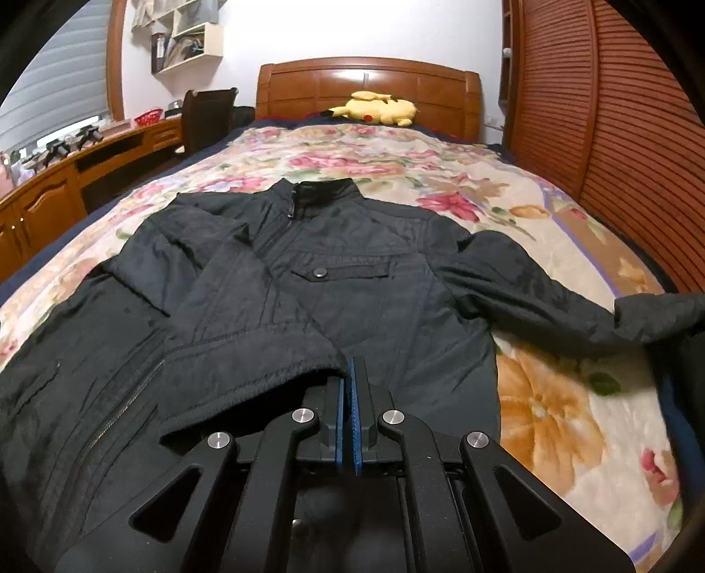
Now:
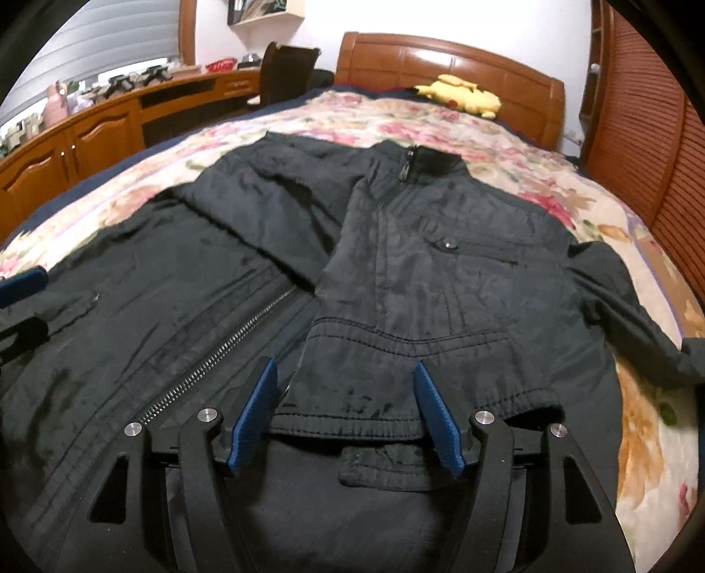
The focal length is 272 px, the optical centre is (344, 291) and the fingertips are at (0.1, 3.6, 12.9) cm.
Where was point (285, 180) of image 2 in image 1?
[182, 244]
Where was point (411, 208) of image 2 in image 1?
[292, 245]
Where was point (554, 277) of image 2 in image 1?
[421, 281]
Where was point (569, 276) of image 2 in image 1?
[440, 276]
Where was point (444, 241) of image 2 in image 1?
[314, 272]
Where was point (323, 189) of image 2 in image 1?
[203, 250]
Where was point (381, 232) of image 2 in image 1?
[226, 279]
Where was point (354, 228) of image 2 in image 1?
[201, 281]
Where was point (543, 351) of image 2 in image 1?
[398, 358]
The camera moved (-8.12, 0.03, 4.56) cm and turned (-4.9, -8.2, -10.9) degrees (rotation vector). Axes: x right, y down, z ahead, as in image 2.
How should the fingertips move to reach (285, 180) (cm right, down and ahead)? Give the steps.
Match in image 1: (182, 244)
Lens distortion: too large to triangulate
Depth ≈ 27.9 cm
Right of the camera ≈ -6.6 cm
Down from the camera ≈ -12.3 cm
From the fingertips = (right, down, depth) − fingertips = (-6.6, -12.3, 27.9) − (0.1, 3.6, 12.9) = (-6.7, -15.9, 15.0) cm
Is that point where the fingertips would close? no
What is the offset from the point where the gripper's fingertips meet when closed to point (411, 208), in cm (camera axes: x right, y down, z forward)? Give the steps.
Match in image 1: (292, 245)
Lens distortion: too large to triangulate
Depth ≈ 29.8 cm
Right of the camera ≈ 7.7 cm
Down from the camera ≈ -9.7 cm
From the fingertips = (right, down, depth) − fingertips = (7.7, -9.7, 29.8) − (0.1, 3.6, 12.9) = (7.6, -13.3, 16.9) cm
Is that point where the fingertips would close? no
